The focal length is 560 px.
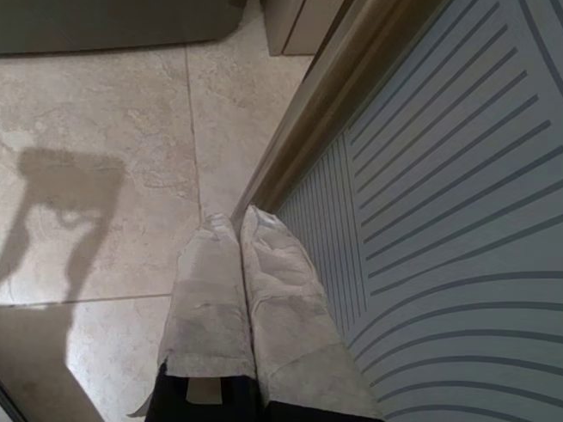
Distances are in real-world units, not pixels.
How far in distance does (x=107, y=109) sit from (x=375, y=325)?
0.596 metres

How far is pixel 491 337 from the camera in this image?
0.238 metres

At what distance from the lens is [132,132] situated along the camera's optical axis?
797 millimetres

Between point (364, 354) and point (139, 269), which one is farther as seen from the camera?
point (139, 269)

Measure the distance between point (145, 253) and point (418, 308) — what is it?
1.728 feet

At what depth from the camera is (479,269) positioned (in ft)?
0.803

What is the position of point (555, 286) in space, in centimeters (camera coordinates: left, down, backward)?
(-9.3, 2.7, -20.6)

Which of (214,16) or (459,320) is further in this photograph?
(214,16)

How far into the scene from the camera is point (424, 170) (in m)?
0.284

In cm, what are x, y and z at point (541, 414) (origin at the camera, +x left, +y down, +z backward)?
(-9.3, 7.4, -21.2)

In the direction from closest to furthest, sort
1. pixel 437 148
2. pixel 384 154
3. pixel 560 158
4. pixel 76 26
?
pixel 560 158 < pixel 437 148 < pixel 384 154 < pixel 76 26

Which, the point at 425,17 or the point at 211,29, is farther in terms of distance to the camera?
the point at 211,29

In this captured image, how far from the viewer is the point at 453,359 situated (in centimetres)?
26.3

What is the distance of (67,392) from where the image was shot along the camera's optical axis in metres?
0.675

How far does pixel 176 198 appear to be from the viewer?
0.784 metres

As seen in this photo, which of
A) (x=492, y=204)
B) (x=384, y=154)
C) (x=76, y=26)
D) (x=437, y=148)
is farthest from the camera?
(x=76, y=26)

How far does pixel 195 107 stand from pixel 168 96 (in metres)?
0.043

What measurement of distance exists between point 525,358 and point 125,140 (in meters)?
0.673

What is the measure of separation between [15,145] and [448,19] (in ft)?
2.176

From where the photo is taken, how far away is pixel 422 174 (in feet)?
0.938

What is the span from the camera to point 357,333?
1.206 feet

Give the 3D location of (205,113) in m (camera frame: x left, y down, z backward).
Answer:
(0.119, -0.144, -0.831)

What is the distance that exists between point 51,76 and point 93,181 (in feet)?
0.581
